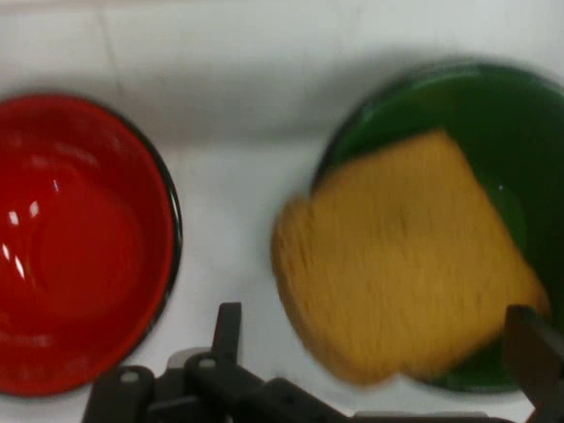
lens-to-red bowl near 56,238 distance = 0.362 m
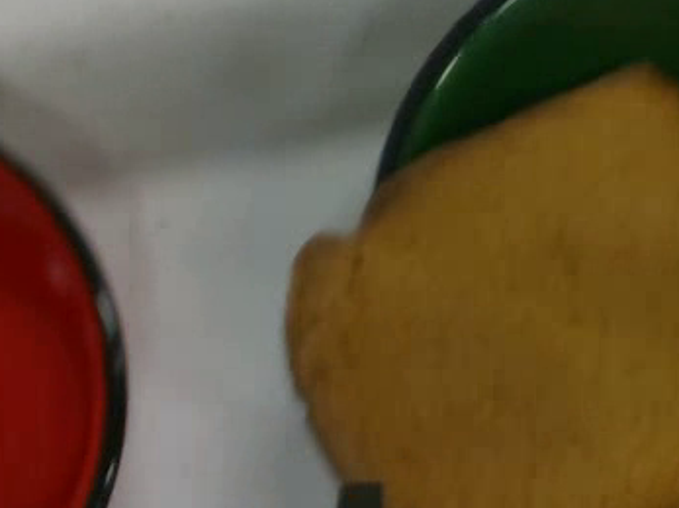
lens-to-spot at pixel 100,28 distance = 0.375 m
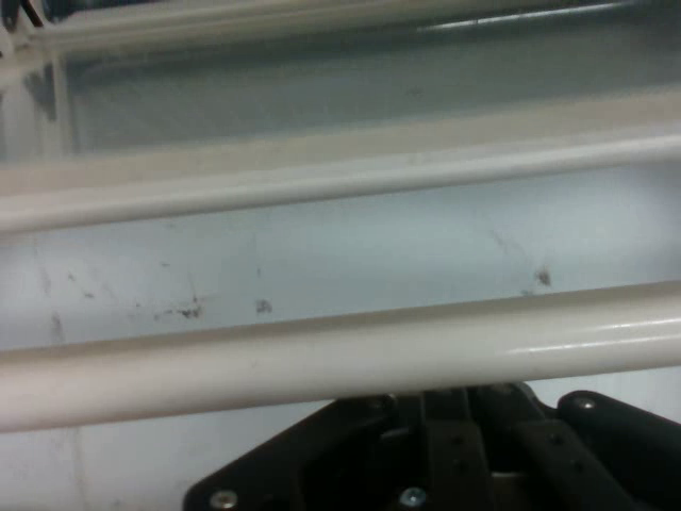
lens-to-spot at pixel 295,120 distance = 0.373 m
